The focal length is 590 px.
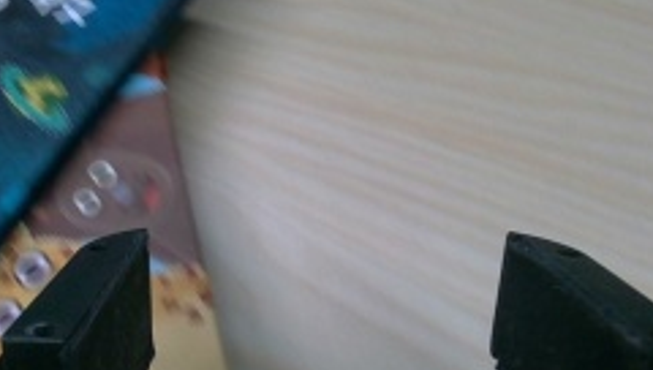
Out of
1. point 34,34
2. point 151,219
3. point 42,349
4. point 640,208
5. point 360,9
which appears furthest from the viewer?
point 360,9

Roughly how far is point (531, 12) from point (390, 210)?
11.4 cm

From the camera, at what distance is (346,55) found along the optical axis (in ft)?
0.75

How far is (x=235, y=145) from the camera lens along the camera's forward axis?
0.656 ft

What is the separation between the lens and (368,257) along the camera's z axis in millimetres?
177

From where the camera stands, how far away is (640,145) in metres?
0.21

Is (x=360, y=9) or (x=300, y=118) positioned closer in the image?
(x=300, y=118)

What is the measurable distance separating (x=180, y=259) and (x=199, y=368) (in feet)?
0.09

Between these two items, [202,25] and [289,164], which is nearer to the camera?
[289,164]

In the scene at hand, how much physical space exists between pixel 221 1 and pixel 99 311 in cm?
19.9

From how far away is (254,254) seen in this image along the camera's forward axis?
0.576 ft

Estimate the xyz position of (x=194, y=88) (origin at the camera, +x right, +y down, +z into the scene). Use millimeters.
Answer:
(-49, -35, 215)

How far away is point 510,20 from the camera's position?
0.800 feet

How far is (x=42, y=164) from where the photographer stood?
14.7 cm

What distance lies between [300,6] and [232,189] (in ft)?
0.31

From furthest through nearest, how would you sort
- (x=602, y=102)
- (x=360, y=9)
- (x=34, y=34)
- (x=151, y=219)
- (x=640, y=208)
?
(x=360, y=9)
(x=602, y=102)
(x=640, y=208)
(x=34, y=34)
(x=151, y=219)

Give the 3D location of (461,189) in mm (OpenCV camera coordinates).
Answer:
(42, 2, 194)

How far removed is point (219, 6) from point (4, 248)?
0.14 metres

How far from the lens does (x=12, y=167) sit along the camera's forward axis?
145mm

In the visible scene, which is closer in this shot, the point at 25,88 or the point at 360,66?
the point at 25,88

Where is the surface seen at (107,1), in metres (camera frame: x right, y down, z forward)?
(-0.069, -0.058, 0.184)

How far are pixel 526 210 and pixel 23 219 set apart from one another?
0.15 metres

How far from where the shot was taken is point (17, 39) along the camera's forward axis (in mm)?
171
